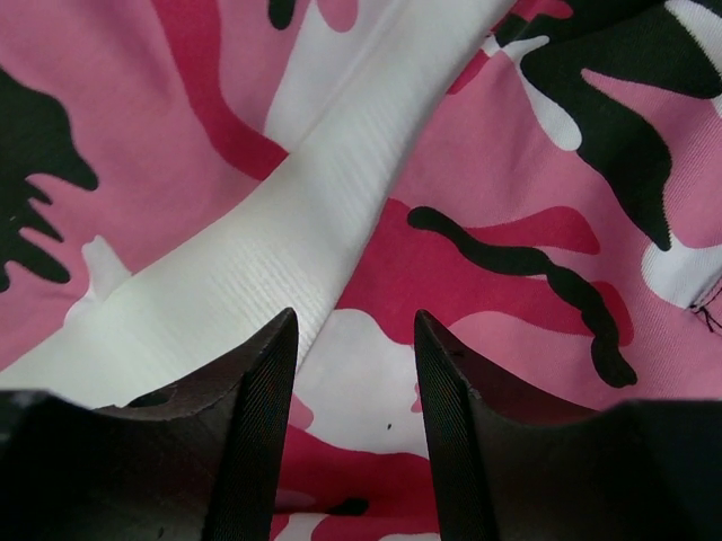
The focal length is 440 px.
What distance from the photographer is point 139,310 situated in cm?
20.7

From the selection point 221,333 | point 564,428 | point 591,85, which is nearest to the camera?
point 564,428

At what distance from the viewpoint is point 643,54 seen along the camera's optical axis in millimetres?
138

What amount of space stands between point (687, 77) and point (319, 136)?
0.124m

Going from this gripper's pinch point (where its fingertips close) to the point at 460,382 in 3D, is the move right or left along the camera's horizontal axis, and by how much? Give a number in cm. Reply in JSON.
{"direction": "right", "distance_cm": 2.3}

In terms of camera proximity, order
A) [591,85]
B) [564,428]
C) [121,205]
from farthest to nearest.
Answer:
1. [121,205]
2. [591,85]
3. [564,428]

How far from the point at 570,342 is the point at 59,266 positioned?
8.90 inches

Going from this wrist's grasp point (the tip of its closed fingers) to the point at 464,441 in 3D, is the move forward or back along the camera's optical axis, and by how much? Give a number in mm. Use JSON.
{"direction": "back", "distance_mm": 65}

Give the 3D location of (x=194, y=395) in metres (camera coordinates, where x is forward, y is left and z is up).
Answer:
(0.081, 0.031, -0.023)

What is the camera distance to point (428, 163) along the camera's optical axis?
174mm

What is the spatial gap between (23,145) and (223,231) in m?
0.080

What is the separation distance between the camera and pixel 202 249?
0.192 m

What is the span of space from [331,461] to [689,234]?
185 mm

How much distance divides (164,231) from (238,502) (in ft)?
0.415

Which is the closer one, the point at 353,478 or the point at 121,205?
the point at 121,205

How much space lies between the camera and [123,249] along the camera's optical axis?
0.599 feet

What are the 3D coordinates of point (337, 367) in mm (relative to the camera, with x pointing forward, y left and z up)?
(210, 12, -46)

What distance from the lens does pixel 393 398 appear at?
8.48 inches

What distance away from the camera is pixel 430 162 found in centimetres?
17.4

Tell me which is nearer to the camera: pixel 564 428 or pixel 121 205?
pixel 564 428

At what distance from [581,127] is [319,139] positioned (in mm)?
97

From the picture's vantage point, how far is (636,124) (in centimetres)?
14.5

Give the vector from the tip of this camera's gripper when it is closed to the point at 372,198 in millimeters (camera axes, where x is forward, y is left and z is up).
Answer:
(34, -7, 47)

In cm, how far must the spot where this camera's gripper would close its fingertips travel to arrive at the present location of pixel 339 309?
5.2

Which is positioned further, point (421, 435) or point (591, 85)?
point (421, 435)

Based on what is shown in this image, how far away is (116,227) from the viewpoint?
177 mm

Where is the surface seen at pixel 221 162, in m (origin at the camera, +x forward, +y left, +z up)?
(0.166, 0.053, 0.040)
